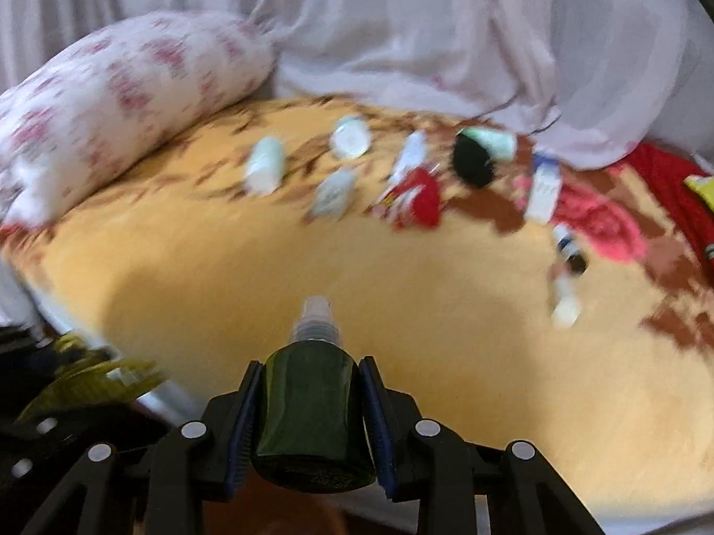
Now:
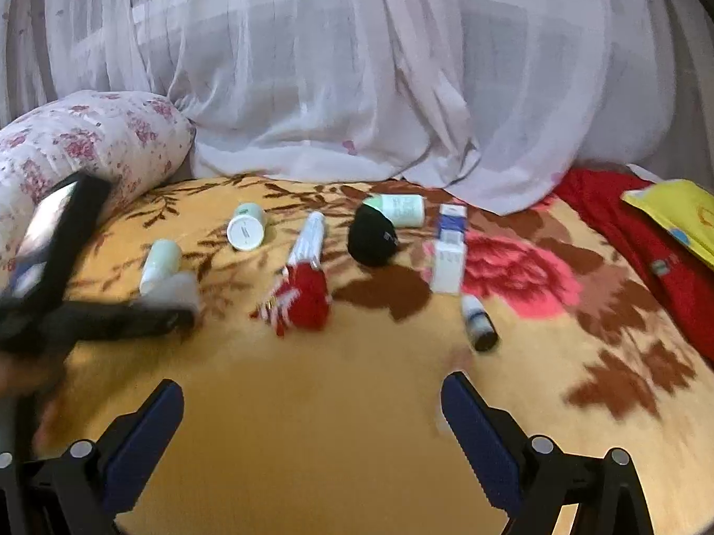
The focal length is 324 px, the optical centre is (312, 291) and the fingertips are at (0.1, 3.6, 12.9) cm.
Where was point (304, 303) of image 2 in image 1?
[423, 202]
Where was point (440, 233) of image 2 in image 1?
[535, 169]
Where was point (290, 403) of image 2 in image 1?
[426, 280]
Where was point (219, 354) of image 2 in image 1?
[342, 238]
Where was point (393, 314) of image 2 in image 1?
[497, 228]
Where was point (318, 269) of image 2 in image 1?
[432, 178]
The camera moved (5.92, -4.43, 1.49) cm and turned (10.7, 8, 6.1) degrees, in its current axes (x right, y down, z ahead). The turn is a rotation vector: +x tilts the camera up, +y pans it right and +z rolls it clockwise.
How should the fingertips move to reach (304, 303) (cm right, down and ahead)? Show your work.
Match in image 1: (423, 202)
Lens distortion: too large to triangulate
Depth by eye ≈ 26.9 cm
Right of the camera = (x - centre x) · depth / focal length = (304 - 312) · 26.9 / 324 = -0.7 cm
Down from the camera = (y - centre y) · depth / focal length = (303 - 291) · 26.9 / 324 = 1.0 cm
Offset = (right, down, depth) - fingertips = (-0.7, 1.0, 26.9) - (0.1, 3.6, 12.9) = (-0.8, -2.6, 14.0) cm
Would closing now pinch that exact spot? no
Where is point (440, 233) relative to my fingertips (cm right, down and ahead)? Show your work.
Match in image 1: (535, 169)
Lens distortion: too large to triangulate
Depth by eye ≈ 30.5 cm
Right of the camera ≈ 13.0 cm
Down from the camera ≈ -5.8 cm
Offset = (right, down, depth) - fingertips = (13.0, -5.8, 30.5) - (0.1, 3.6, 12.9) = (12.9, -9.4, 17.6) cm
Would closing now pinch that exact spot? no
